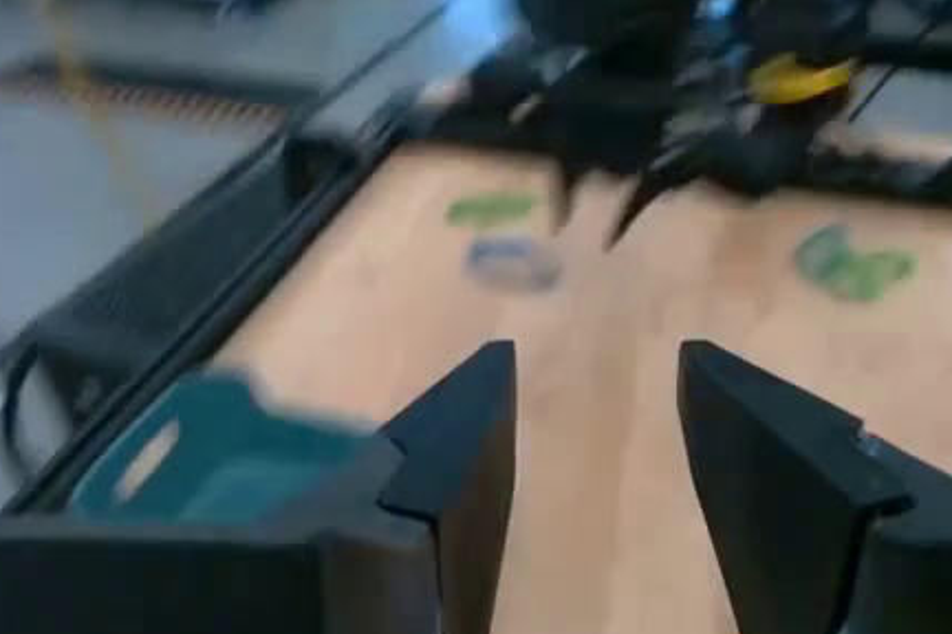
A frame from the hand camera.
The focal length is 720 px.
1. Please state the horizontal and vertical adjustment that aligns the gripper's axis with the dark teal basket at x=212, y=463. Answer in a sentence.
The alignment correction needed for the dark teal basket at x=212, y=463 in the gripper's own frame is 16.9 centimetres to the left and 15.5 centimetres down.
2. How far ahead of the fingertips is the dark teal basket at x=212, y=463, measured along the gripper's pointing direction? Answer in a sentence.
For the fingertips to be even with the dark teal basket at x=212, y=463, the arm must advance 19.4 centimetres.
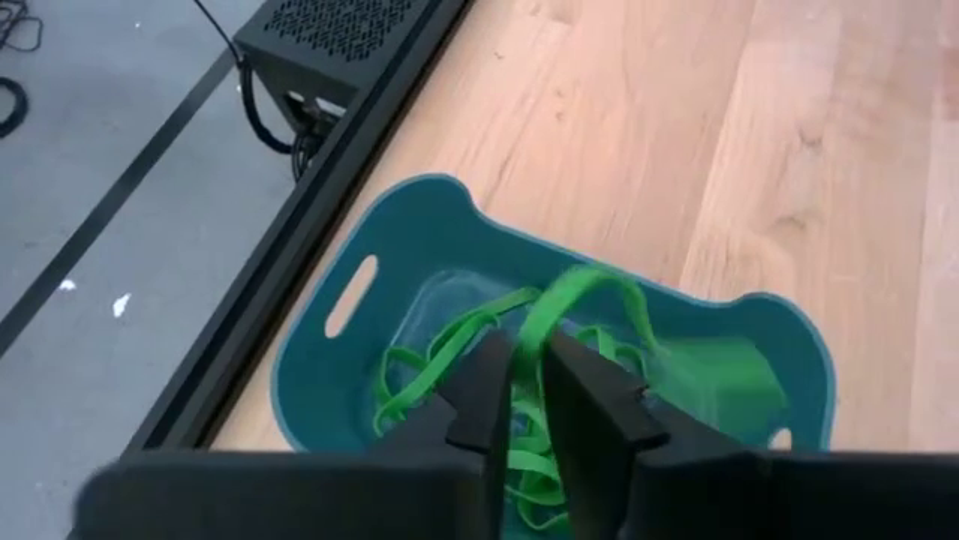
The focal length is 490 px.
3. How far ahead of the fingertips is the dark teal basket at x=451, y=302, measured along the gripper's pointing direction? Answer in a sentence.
For the fingertips to be even with the dark teal basket at x=451, y=302, the arm must advance 9.5 centimetres.
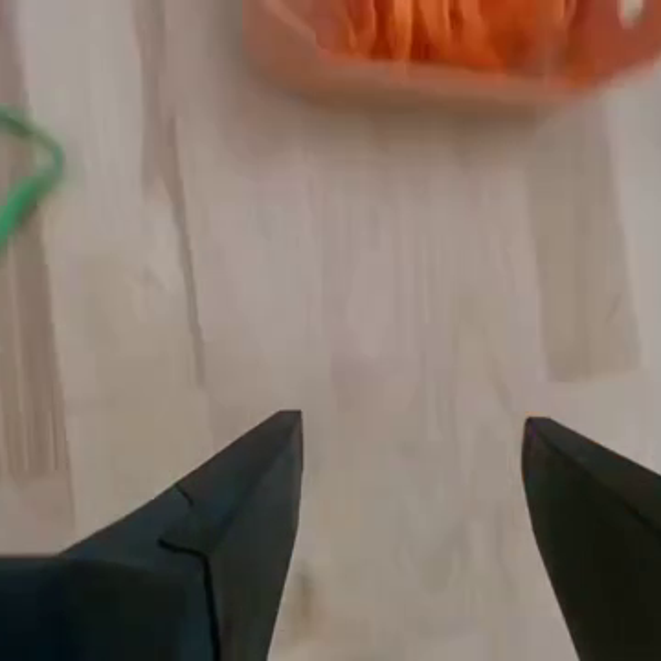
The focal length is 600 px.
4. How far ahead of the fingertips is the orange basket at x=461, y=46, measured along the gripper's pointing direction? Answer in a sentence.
For the fingertips to be even with the orange basket at x=461, y=46, the arm must advance 14.4 centimetres.
